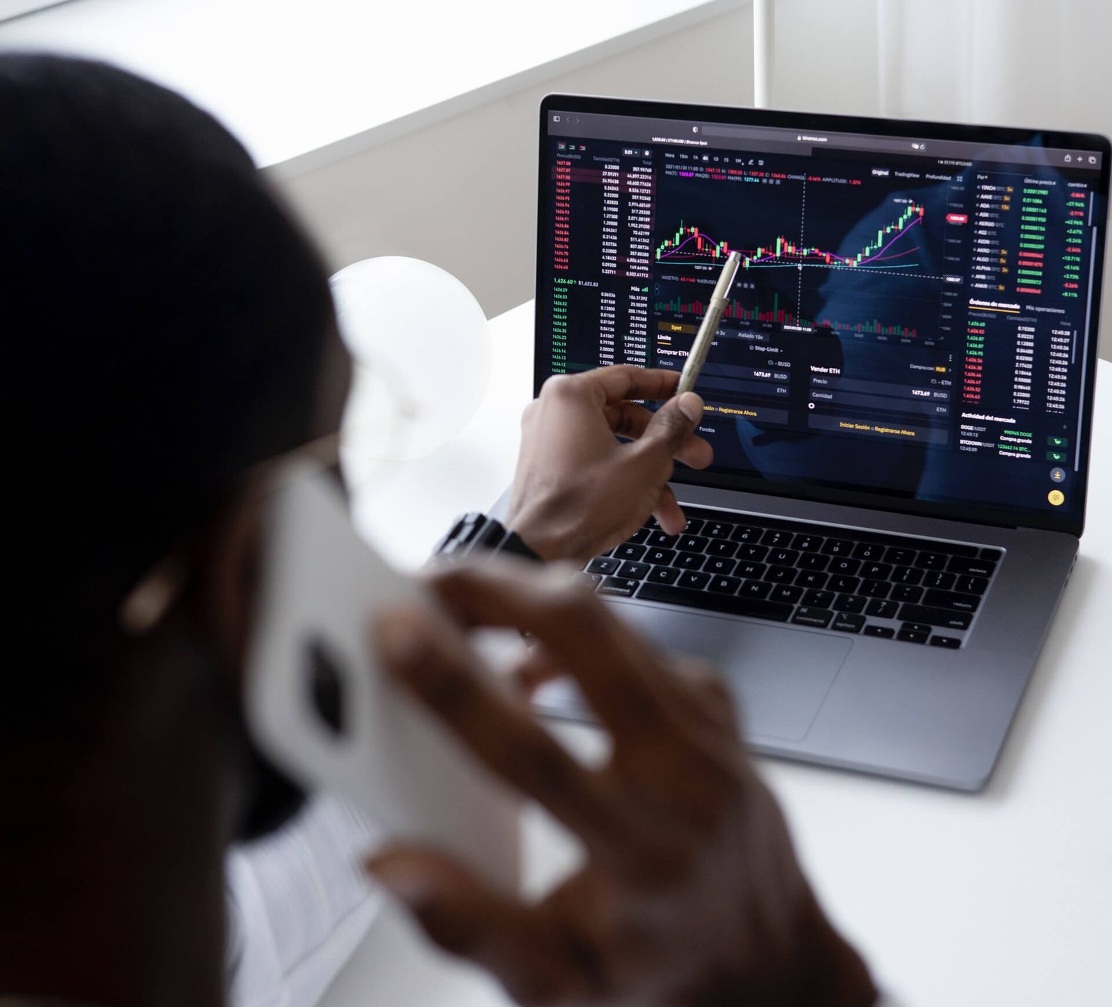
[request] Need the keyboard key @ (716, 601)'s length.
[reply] 3.3 inches
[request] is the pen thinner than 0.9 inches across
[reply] yes
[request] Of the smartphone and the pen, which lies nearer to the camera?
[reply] the smartphone
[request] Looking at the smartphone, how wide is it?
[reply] 2.7 inches
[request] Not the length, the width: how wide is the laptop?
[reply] 12.6 inches
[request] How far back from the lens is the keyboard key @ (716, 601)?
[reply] 45.1 inches
